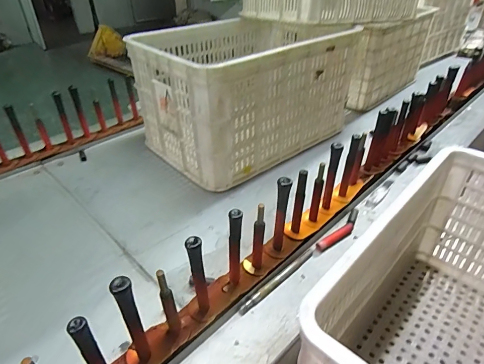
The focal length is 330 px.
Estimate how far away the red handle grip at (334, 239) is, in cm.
62.5
